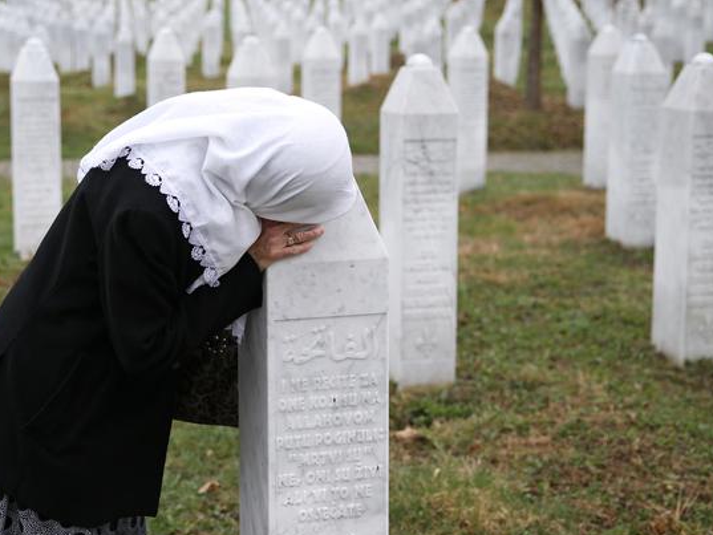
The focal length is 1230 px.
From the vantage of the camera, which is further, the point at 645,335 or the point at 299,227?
the point at 645,335

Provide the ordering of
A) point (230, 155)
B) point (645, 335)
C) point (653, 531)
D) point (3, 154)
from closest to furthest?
point (230, 155)
point (653, 531)
point (645, 335)
point (3, 154)

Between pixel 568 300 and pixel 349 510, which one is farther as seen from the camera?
pixel 568 300

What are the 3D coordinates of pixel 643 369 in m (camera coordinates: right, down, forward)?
(1.71, 0.61, 7.34)

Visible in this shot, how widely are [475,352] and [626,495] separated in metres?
2.38

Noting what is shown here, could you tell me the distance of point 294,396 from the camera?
318 centimetres

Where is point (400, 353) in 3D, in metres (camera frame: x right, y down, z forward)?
(0.25, 0.50, 7.09)

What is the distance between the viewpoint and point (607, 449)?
5.97 meters

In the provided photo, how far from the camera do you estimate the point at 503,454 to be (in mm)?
5877

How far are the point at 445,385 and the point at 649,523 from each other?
2.18 meters

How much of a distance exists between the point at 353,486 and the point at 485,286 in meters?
6.11

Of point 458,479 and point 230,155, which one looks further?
point 458,479

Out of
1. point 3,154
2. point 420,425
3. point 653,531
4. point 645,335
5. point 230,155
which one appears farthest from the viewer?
point 3,154

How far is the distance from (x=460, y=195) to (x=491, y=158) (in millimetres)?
3971

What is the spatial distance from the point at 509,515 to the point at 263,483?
2085mm

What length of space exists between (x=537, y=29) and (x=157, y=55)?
26.1ft

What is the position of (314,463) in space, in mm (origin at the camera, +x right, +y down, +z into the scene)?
(-110, 510, 3207)

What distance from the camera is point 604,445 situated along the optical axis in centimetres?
602

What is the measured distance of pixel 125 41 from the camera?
19453 millimetres

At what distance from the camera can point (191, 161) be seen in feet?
9.48

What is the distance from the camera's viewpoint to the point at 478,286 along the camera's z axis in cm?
926

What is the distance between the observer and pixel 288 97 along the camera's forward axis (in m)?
3.01

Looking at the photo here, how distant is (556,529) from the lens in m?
5.04
